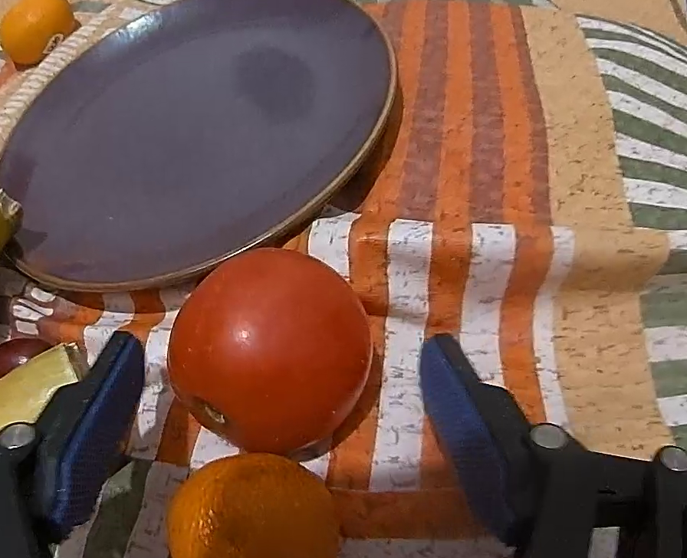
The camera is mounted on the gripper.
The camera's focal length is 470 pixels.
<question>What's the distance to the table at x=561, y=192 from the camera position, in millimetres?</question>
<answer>161 millimetres</answer>
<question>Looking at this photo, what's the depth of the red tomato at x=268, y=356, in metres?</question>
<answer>0.089 metres</answer>
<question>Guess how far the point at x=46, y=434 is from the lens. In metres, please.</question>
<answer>0.069 metres</answer>
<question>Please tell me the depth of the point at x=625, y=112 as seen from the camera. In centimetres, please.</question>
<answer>17.8 centimetres</answer>
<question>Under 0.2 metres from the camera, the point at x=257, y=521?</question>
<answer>yep</answer>
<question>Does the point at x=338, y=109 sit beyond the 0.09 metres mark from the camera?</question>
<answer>yep</answer>
